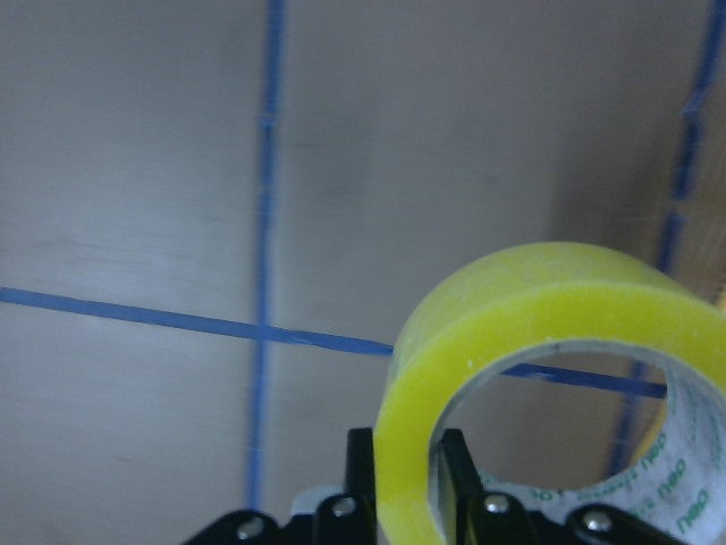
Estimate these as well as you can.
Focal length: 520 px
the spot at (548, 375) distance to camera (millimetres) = 331
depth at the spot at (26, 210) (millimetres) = 321
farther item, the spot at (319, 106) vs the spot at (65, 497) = spot at (65, 497)
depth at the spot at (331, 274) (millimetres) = 322
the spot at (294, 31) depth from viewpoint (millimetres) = 288
